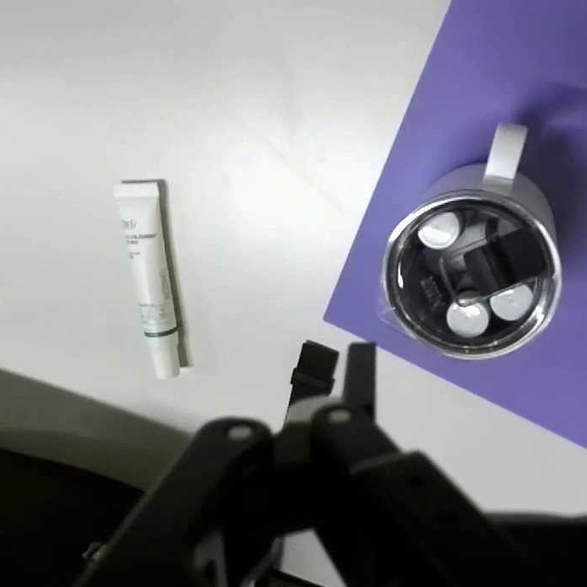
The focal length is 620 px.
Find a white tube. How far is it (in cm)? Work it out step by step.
Location: (134, 194)
Endpoints: (135, 182), (165, 378)
Apparent span = √((165 − 135)² + (378 − 182)²) = 198 px
True span ≈ 14.2 cm
Depth = focal length × true span ÷ apparent span = 620 × 14.2 ÷ 198 = 44.5 cm
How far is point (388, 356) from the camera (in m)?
0.44
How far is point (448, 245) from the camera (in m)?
0.31
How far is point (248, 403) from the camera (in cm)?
47.7
